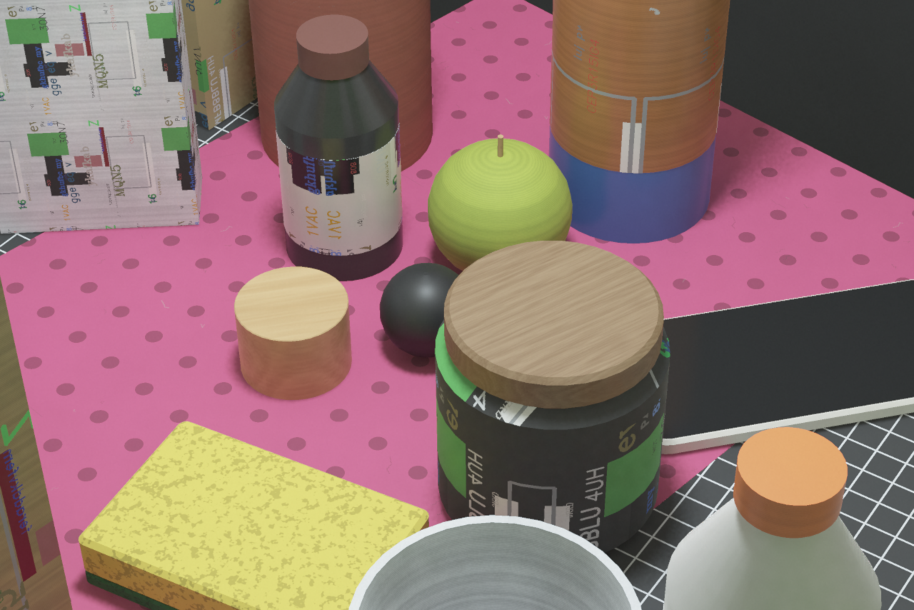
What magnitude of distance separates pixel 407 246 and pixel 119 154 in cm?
13.5

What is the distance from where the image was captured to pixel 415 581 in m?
0.610

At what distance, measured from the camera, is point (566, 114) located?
0.828 m

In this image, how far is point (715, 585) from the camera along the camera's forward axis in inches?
20.87

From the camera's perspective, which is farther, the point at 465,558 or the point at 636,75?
the point at 636,75

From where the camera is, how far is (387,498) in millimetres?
701

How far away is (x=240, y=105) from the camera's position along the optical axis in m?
0.935

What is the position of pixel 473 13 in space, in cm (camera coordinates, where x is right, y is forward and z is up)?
(0.9, 100.3, 15.6)

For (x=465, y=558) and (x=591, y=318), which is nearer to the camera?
(x=465, y=558)

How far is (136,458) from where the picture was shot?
0.753 meters

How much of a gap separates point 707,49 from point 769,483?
329mm

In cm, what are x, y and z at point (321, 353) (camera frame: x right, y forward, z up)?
(-5.5, 76.6, -2.0)

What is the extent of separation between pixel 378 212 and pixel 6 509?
0.264m

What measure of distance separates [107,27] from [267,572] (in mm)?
258

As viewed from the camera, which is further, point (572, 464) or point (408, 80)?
point (408, 80)

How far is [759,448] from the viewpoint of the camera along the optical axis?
52.1 cm

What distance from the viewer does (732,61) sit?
1.171 m
